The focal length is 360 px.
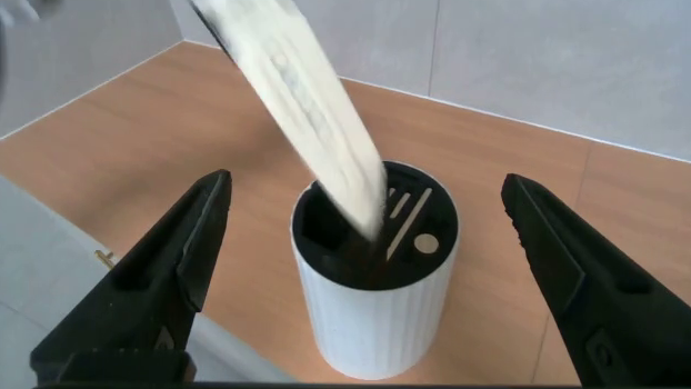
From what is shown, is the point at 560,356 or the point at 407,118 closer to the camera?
the point at 560,356

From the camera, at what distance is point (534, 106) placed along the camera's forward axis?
2.132 ft

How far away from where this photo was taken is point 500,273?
19.66 inches

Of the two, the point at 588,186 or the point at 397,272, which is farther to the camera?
the point at 588,186

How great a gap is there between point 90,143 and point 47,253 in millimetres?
352

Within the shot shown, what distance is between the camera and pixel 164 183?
0.700m

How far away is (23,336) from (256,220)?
0.870 m

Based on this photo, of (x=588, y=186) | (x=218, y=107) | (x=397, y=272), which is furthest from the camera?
(x=218, y=107)

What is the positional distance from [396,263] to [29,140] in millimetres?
971

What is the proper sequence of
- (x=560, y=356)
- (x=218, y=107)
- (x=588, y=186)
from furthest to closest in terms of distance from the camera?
(x=218, y=107)
(x=588, y=186)
(x=560, y=356)

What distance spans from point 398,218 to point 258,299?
26.9cm

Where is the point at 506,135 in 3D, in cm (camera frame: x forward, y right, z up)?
(68.4, 30.0, 11.1)

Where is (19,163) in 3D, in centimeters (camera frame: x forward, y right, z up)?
(80.8, -73.3, 6.9)

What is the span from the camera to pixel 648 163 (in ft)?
1.971

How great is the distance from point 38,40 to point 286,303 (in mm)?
816

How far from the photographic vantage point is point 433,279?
28.8 cm

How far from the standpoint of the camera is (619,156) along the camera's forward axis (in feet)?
2.019

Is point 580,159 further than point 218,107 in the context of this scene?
No

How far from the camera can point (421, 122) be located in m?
0.738

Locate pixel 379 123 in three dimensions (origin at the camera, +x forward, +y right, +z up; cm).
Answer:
(75.7, 6.9, 14.6)

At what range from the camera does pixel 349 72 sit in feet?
2.734

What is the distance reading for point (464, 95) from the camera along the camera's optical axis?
71.3cm

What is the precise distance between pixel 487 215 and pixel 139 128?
2.530 feet
